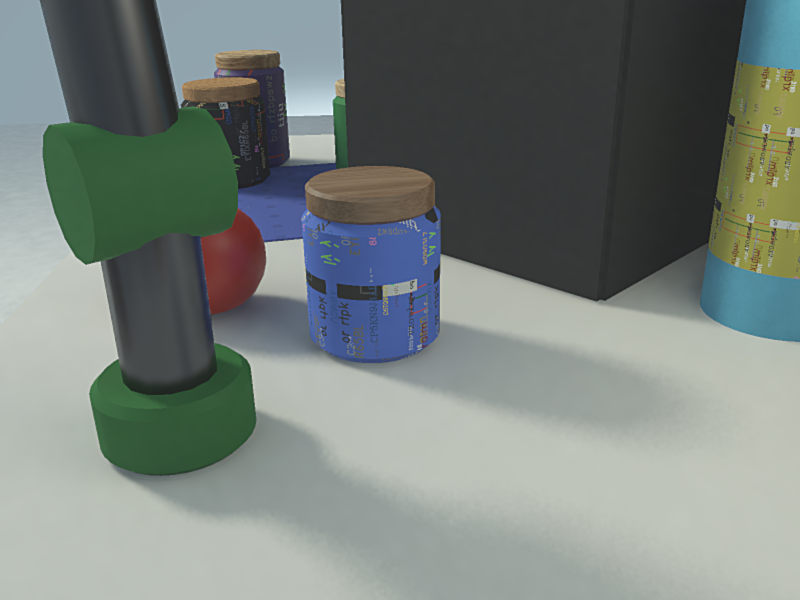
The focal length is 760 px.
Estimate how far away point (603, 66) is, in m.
0.451
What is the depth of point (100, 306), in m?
0.516
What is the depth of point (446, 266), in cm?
57.4
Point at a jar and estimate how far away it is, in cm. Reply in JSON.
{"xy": [372, 262], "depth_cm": 40.4}
